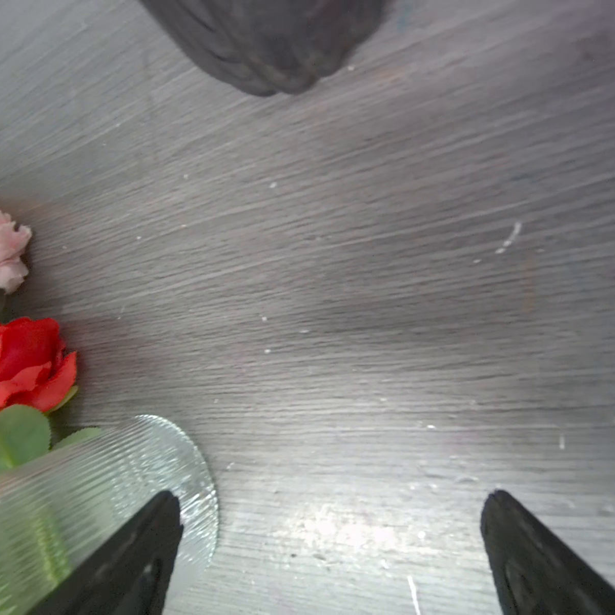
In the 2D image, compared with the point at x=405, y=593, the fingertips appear higher.
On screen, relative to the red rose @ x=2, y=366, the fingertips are lower.
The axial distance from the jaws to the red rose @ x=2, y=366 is 3.6 inches.
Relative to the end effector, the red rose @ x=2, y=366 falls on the left.
